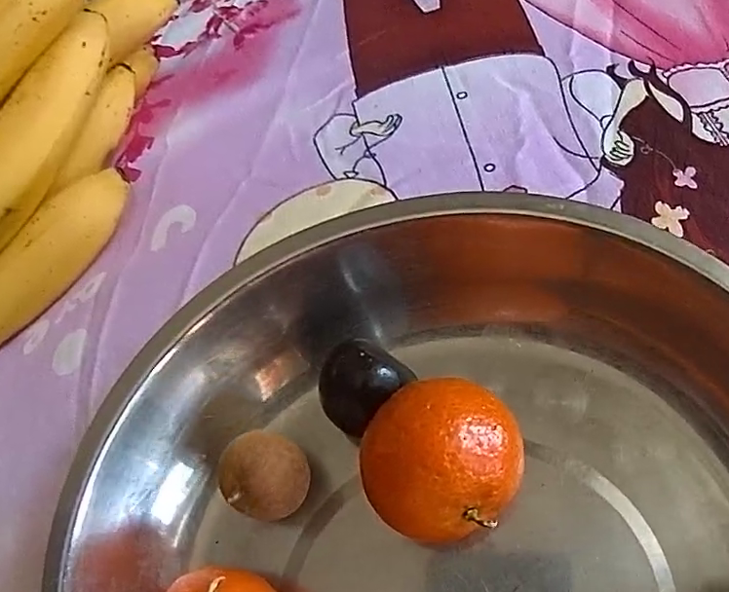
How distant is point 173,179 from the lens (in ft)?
0.80

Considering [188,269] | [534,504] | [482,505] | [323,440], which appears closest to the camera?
[482,505]

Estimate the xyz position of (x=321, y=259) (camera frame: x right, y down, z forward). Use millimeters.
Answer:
(-12, -11, 171)

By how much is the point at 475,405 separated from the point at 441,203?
0.06 meters

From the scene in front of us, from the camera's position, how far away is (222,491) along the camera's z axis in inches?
6.25

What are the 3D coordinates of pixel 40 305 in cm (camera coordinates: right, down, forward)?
(-13.7, -0.3, 22.9)

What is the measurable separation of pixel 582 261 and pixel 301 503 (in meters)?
0.11

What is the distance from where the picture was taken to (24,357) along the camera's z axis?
0.722ft

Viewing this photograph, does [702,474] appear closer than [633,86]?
Yes

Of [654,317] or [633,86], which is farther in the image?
[633,86]

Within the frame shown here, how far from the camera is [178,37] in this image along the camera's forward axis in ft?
1.01

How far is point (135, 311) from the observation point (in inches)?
8.31

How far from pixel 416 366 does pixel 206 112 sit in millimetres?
163

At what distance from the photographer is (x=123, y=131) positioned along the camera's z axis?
260 millimetres

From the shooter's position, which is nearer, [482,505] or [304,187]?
[482,505]

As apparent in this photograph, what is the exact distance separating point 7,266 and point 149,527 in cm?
13.3

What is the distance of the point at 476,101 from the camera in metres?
0.23

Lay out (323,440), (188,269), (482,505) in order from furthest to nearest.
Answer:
1. (188,269)
2. (323,440)
3. (482,505)

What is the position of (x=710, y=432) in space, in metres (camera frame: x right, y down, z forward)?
(0.098, 0.034, 0.147)

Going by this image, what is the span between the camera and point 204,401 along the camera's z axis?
17.2cm

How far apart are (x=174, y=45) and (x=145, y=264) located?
15.6cm

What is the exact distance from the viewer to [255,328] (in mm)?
174

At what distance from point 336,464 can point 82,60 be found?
0.19 m
